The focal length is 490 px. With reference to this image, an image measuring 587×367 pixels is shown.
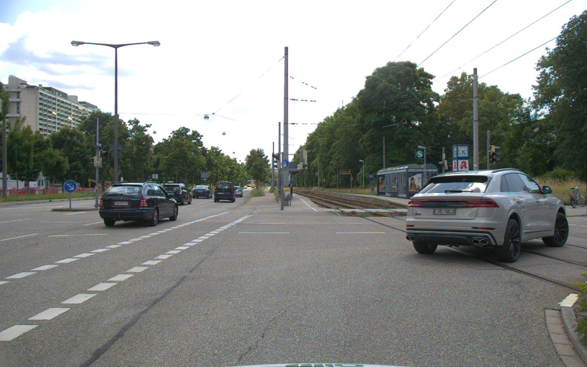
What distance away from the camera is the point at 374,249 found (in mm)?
10936

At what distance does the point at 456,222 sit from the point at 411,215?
924 millimetres

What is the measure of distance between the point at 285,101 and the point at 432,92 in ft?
146

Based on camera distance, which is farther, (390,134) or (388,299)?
(390,134)

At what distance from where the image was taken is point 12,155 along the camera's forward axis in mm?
47777

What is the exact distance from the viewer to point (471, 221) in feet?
28.4

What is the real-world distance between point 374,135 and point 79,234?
6224 centimetres

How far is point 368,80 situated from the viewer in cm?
7381

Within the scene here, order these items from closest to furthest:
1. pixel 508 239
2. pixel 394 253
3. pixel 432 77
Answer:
pixel 508 239 < pixel 394 253 < pixel 432 77

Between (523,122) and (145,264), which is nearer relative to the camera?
(145,264)

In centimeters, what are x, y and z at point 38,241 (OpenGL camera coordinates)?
(-651, -145, -1237)

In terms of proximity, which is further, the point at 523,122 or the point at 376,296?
the point at 523,122

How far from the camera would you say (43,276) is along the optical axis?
778 centimetres

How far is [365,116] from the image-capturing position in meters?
75.2

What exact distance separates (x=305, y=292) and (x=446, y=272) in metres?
2.65

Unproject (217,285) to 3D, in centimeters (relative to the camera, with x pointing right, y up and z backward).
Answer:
(-116, -144, -710)

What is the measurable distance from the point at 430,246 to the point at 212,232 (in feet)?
22.8

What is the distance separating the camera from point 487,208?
8629 millimetres

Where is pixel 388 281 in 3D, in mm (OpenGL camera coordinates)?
(1343, -1432, -7328)

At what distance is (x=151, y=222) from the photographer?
1601cm

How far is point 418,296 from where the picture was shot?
6320mm

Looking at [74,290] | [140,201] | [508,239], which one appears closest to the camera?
[74,290]

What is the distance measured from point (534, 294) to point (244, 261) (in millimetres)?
5015
